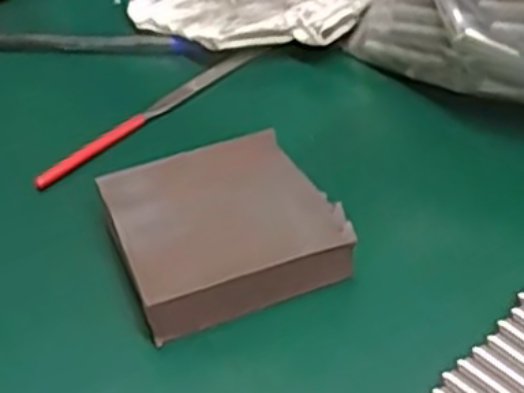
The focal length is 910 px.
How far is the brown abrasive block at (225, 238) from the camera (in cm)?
35.3
